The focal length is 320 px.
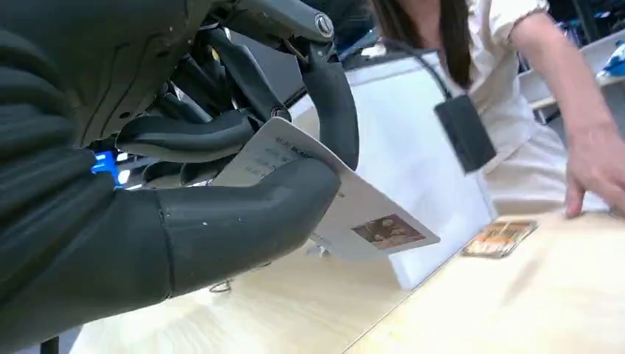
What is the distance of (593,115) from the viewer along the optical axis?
362mm

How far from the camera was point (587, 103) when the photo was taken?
370 millimetres

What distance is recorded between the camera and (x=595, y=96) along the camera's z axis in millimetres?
371

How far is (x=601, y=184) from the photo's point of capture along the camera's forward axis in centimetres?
33.8

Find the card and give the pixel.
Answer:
(346, 210)

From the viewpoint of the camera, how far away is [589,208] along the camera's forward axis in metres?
0.372

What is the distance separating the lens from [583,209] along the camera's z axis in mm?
374

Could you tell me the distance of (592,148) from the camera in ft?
1.154
